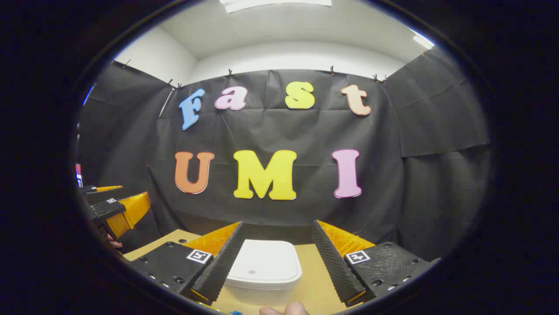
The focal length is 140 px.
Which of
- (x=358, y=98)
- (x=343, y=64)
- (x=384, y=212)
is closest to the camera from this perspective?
(x=384, y=212)

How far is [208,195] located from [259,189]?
12.64 inches

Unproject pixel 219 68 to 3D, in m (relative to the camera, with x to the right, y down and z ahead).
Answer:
(-0.581, -1.014, 0.935)

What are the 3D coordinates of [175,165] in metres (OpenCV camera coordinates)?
(-0.734, 0.022, 0.762)

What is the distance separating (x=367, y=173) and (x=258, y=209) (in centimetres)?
66.9

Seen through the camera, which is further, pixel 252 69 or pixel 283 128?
pixel 252 69

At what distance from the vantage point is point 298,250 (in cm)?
67.2

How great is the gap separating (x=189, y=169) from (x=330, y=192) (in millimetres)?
880

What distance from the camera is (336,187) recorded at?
2.339ft

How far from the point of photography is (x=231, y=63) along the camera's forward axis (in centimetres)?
94.1

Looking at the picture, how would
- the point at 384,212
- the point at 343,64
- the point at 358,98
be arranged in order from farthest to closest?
the point at 343,64 → the point at 358,98 → the point at 384,212

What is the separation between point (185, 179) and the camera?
746mm

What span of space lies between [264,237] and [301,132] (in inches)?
29.45

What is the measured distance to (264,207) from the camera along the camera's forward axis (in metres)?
0.733

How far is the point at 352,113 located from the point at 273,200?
0.772 metres

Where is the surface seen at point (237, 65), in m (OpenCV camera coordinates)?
(-0.394, -1.013, 0.929)

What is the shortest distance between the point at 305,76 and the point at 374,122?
0.623 meters

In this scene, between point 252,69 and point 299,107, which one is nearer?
point 299,107

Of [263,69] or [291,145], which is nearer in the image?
[291,145]

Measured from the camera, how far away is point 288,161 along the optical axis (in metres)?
0.763

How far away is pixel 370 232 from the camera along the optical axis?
656 mm

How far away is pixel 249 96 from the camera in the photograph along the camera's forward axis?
844mm

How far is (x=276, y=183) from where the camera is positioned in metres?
0.746
